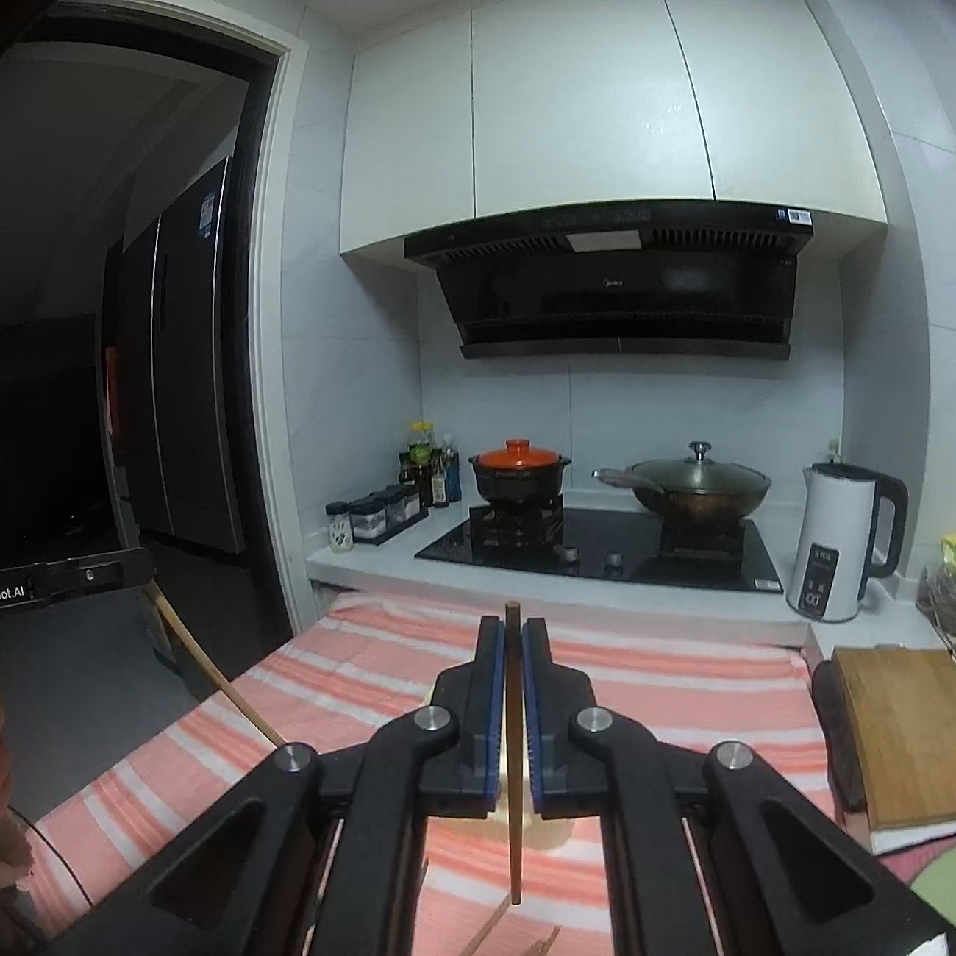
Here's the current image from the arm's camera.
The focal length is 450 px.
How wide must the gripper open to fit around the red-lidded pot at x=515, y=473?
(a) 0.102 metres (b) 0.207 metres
(b) 0.207 metres
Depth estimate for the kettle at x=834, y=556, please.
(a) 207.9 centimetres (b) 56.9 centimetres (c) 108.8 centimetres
(b) 56.9 centimetres
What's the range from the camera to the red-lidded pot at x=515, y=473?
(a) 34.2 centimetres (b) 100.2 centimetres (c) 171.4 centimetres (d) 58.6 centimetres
(b) 100.2 centimetres
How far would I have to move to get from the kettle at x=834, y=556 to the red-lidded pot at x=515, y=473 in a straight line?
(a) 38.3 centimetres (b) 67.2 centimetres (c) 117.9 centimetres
(b) 67.2 centimetres
